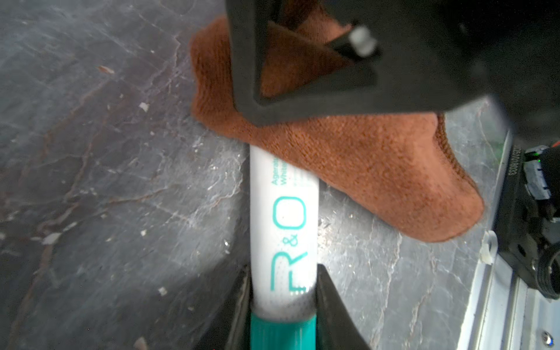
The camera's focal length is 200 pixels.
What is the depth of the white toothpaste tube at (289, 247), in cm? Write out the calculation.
True size ≈ 2.8 cm
Edges: (250, 247), (316, 247)
Size in the image = 316 - 250 = 66 px
Distance = focal length · true size / size in the image = 200 · 2.8 / 66 = 8.5 cm
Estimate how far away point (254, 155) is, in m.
0.095
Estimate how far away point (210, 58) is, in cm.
8.3
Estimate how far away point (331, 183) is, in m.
0.096
